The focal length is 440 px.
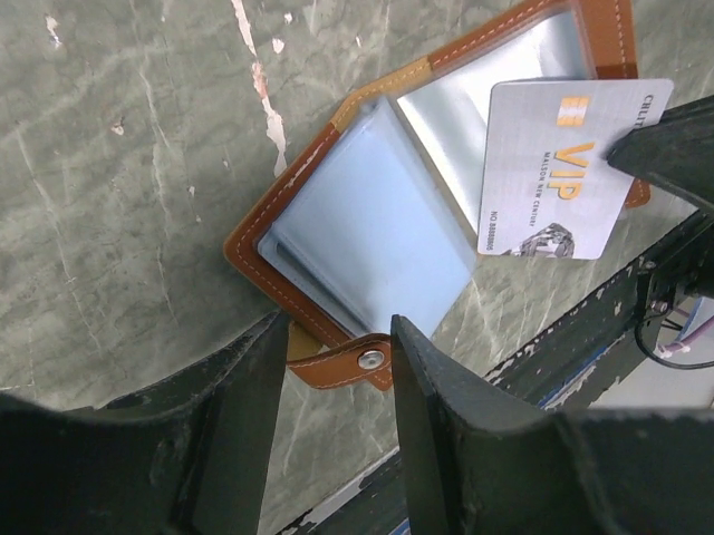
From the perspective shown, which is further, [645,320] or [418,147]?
[645,320]

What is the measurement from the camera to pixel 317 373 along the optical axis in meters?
0.156

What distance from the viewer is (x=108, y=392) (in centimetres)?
13.7

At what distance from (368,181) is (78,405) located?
11.7 centimetres

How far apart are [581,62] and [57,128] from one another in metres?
0.160

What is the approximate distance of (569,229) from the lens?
18.5 cm

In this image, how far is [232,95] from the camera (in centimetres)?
13.2

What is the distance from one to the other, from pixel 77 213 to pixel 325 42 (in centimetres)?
9.2

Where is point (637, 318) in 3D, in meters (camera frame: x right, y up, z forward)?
(0.237, -0.040, 0.365)

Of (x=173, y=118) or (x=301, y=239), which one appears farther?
(x=301, y=239)

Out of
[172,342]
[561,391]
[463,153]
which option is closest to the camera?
[172,342]

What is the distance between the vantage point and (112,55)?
0.112m

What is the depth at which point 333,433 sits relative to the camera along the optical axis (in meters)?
0.202

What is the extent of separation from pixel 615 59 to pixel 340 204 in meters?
0.106

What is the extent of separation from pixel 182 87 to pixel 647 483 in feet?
0.441

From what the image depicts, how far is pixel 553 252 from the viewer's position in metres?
0.197

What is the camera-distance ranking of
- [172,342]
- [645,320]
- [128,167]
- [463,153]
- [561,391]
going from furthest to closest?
[645,320], [561,391], [463,153], [172,342], [128,167]

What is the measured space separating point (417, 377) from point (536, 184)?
112mm

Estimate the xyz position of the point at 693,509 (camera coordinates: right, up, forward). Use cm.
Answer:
(2.3, -1.6, 2.9)

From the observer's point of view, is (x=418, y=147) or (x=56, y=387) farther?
(x=418, y=147)

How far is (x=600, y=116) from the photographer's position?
0.146m

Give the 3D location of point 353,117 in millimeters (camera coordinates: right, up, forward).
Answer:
(-1, 52, 149)

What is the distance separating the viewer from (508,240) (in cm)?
19.6
